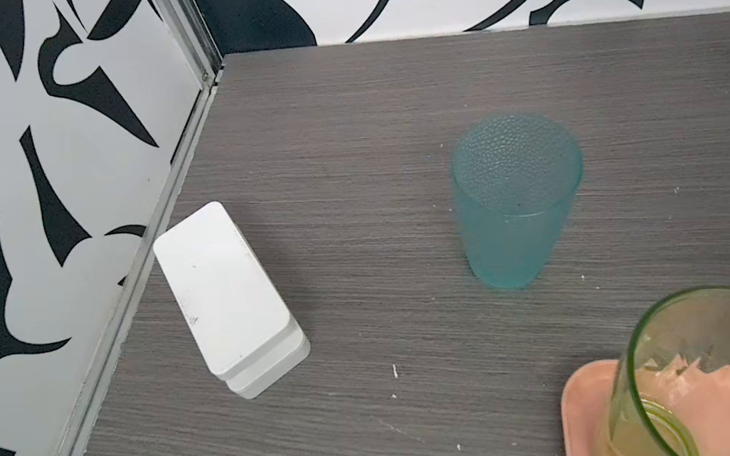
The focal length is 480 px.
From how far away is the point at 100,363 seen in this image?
46.9 cm

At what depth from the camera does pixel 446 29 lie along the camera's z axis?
593 millimetres

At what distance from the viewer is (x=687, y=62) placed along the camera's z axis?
1.546ft

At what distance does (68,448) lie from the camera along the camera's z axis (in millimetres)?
428

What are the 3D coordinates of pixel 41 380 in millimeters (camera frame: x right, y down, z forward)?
(-290, 128, 422)

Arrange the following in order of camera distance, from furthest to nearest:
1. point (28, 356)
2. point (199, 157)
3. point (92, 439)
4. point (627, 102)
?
point (199, 157)
point (627, 102)
point (28, 356)
point (92, 439)

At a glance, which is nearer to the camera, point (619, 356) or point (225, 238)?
point (619, 356)

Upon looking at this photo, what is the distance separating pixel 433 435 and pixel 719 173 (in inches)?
12.33

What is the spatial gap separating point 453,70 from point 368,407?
0.347 meters

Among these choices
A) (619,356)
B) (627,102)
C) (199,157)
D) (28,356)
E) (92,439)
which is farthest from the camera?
(199,157)

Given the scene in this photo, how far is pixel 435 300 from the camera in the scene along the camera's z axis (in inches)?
15.27

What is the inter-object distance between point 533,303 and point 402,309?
0.336 ft

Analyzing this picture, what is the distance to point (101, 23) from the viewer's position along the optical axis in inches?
19.52

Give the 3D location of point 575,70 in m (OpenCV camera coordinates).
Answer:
(0.215, -0.149, 0.494)

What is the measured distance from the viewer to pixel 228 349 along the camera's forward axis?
336mm

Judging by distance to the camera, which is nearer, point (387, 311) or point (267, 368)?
point (267, 368)

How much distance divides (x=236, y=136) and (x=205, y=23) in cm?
19.0

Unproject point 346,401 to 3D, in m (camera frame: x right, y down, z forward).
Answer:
(-0.014, 0.123, 0.358)

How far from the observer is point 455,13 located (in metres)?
0.578

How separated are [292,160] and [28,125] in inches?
9.22

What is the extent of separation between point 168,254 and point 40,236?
0.133 metres

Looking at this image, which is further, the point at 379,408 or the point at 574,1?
the point at 574,1

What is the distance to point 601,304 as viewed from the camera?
0.362m
